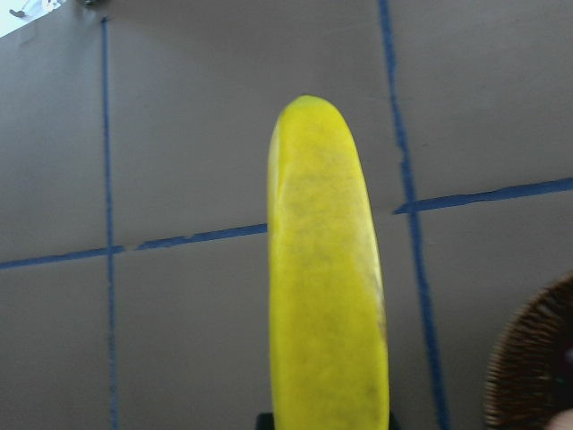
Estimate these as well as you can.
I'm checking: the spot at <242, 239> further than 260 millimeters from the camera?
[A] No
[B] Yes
[B]
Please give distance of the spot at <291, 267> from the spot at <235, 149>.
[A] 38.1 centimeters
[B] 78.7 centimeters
[A]
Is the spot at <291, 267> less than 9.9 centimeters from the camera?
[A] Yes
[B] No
[B]
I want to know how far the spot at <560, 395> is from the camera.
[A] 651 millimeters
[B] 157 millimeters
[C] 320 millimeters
[C]
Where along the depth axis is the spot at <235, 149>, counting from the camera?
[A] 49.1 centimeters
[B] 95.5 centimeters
[A]
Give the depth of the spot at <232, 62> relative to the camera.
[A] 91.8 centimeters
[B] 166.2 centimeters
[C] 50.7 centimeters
[C]
